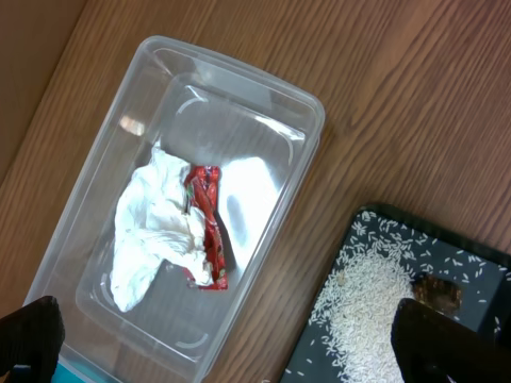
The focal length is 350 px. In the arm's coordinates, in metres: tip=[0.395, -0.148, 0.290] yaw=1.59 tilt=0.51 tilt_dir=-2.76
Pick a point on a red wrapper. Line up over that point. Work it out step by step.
Red wrapper: pixel (201, 182)
Spot straight below the gripper: (278, 233)
Gap right in the image ≈ -0.085 m
Gap up in the image ≈ 0.057 m
Image right, in the arm's axes = (cos(yaw), sin(yaw)) = (cos(1.59), sin(1.59)) = (-0.019, 1.000)
Image up, in the arm's axes = (-sin(yaw), cos(yaw)) = (-1.000, -0.019)
Move = gap right * image right + gap up * image up = -0.085 * (-0.019, 1.000) + 0.057 * (-1.000, -0.019) = (-0.055, -0.086) m
Goal = tip + move = (0.395, -0.148) + (-0.055, -0.086) = (0.340, -0.234) m
Distance to move = sqrt((-0.055)^2 + (-0.086)^2) = 0.102 m
Already lined up (within 0.02 m)? 0.102 >= 0.02, so no
